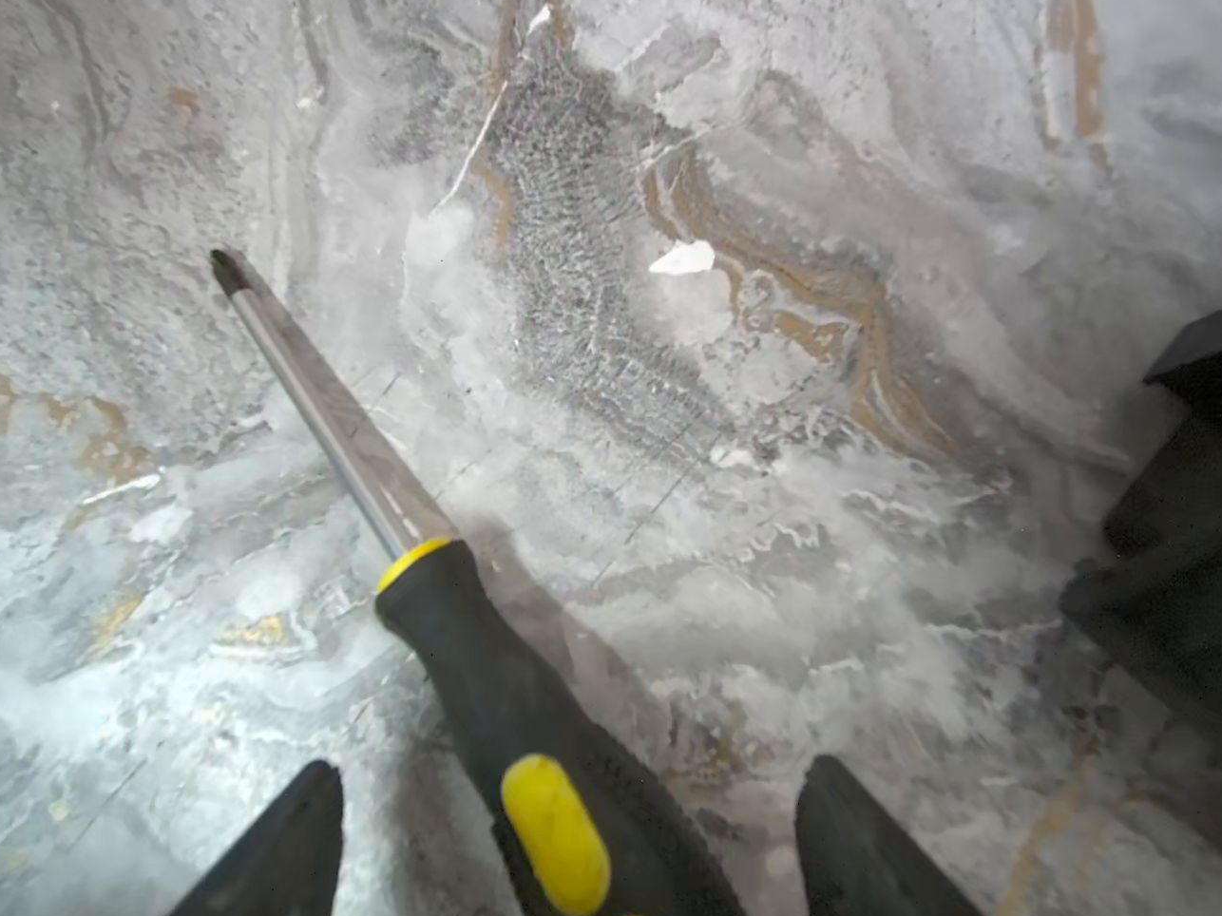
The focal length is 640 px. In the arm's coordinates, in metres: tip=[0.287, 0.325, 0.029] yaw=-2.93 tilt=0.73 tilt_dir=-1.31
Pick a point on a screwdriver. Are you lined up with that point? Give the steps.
Screwdriver: pixel (627, 899)
Going straight down, the gripper lands at: (586, 799)
Offset right in the image ≈ 0.007 m
Offset up in the image ≈ -0.007 m
Image right, in the arm's axes = (cos(yaw), sin(yaw)) = (cos(-2.93), sin(-2.93)) = (-0.978, -0.210)
Image up, in the arm's axes = (-sin(yaw), cos(yaw)) = (0.210, -0.978)
Move = offset right × image right + offset up × image up = 0.007 × (-0.978, -0.210) + (-0.007) × (0.210, -0.978) = (-0.008, 0.005) m
New position = tip + move = (0.287, 0.325) + (-0.008, 0.005) = (0.279, 0.330) m
Length of the move = √((-0.008)² + 0.005²) = 0.009 m
Lined up (within 0.02 m)? 0.009 < 0.02, so yes
